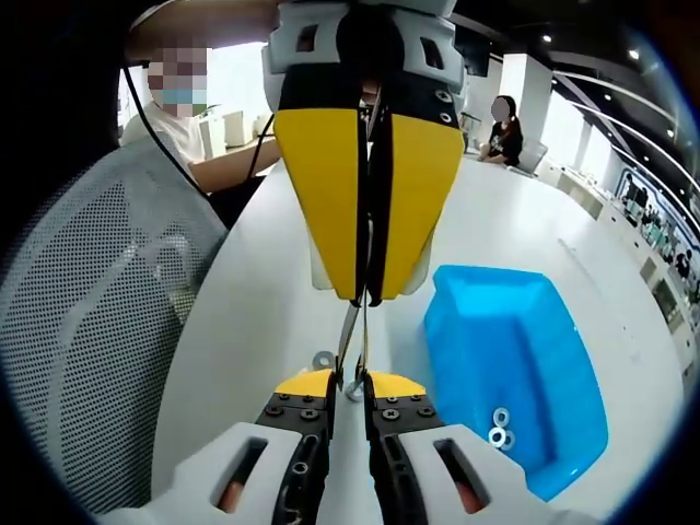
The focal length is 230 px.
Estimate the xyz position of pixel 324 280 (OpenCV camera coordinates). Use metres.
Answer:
(-0.006, 0.003, 0.052)

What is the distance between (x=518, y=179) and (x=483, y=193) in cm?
37.0

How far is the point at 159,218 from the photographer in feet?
0.547

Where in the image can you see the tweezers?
(347,333)

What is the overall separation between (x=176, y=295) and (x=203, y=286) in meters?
0.034

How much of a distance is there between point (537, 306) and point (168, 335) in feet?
1.111

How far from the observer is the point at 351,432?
11.4 centimetres

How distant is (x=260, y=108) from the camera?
10.519 ft

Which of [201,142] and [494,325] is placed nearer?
[494,325]

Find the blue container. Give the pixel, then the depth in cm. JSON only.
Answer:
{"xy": [514, 340], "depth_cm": 16.2}

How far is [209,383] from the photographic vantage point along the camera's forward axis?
12.5cm

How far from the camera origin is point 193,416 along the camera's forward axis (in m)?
0.104

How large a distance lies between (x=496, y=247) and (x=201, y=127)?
336.0 centimetres

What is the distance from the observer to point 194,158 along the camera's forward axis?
0.571 meters

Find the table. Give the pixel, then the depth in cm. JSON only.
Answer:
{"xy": [264, 372], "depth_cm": 13.9}

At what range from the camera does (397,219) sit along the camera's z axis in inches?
2.02

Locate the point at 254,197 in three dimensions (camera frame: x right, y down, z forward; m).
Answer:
(-0.151, -0.109, 0.323)

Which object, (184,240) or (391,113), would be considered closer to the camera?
(391,113)

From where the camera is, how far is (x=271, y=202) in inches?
12.24
